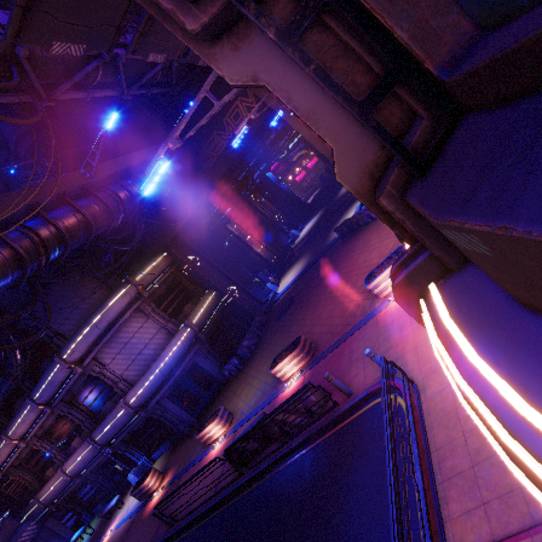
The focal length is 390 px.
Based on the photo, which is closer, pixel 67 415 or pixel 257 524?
pixel 257 524

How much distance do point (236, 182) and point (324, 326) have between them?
15870mm

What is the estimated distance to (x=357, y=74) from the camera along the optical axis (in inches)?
99.8

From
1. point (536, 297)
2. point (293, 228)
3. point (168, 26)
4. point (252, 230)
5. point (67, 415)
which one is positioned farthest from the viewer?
point (293, 228)

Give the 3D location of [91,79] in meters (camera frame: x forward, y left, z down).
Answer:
(15.43, 7.01, -7.56)

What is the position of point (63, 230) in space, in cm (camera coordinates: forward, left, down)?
(1500, 770, -154)

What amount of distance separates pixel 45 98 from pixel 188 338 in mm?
16007

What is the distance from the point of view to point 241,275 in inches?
1351

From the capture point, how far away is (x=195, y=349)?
1020 inches

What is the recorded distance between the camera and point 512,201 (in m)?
1.24

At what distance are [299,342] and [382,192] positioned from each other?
1505 cm

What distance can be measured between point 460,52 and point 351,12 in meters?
0.58

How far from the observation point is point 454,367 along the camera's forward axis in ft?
6.72

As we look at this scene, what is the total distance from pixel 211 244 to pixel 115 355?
12967mm

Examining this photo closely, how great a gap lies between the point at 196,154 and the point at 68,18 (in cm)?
1595

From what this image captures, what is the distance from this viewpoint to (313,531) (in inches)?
388

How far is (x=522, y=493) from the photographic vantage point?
236 inches

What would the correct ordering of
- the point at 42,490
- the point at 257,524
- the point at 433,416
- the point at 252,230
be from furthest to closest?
the point at 252,230, the point at 42,490, the point at 257,524, the point at 433,416

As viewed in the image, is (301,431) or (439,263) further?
(301,431)

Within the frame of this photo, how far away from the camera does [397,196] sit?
2452 millimetres

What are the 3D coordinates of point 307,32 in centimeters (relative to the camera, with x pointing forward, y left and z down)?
(249, -25, -158)

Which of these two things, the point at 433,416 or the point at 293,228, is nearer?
the point at 433,416

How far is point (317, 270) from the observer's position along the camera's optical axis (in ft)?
87.1
